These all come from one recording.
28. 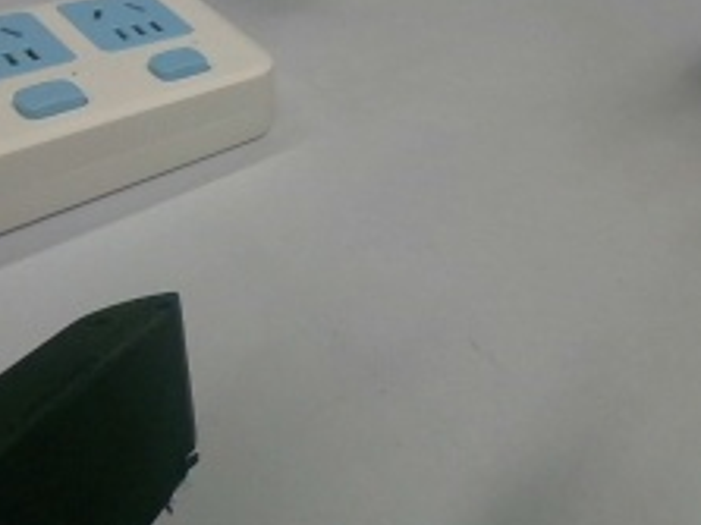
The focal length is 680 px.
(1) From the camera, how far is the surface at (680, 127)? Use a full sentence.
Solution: The estimated depth of the surface at (680, 127) from the camera is 12.2 in.
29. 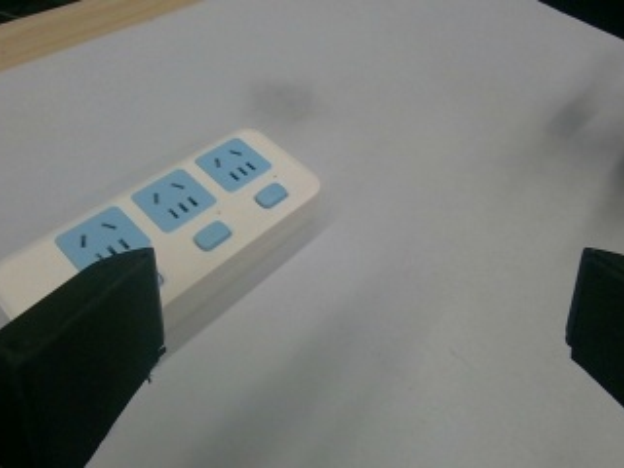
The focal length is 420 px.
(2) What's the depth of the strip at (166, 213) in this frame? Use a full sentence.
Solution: The z-distance from the camera to the strip at (166, 213) is 9.0 in.
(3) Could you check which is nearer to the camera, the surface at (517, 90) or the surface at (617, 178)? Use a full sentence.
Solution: Of the surface at (517, 90) and the surface at (617, 178), the one in front from the camera's view is the surface at (617, 178).
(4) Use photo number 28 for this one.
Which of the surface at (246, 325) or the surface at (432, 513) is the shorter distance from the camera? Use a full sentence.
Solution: The surface at (246, 325) and the surface at (432, 513) differ in depth, and the closer of them is the surface at (432, 513).
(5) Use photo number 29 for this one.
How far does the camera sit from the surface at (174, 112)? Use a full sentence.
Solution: Along the camera's viewing axis, the surface at (174, 112) is 12.5 in out.
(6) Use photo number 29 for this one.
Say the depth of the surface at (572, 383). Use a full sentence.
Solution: The surface at (572, 383) has a depth from the camera of 9.0 in.
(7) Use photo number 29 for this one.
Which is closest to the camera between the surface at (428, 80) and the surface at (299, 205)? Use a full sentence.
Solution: Between the surface at (428, 80) and the surface at (299, 205), the one more in the foreground is the surface at (299, 205).
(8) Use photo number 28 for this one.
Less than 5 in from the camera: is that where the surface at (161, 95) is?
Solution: No.
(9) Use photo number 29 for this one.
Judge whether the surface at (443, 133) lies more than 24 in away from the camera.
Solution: No.
